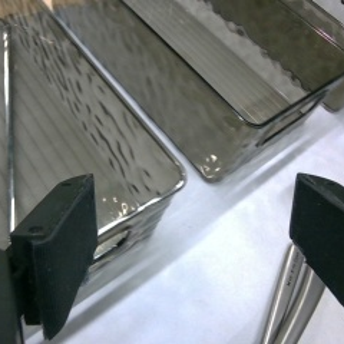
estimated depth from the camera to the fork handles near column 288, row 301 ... 21.7 centimetres
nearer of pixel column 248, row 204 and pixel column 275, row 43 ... pixel column 248, row 204
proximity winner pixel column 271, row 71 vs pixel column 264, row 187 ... pixel column 264, row 187
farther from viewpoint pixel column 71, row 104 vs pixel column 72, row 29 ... pixel column 72, row 29
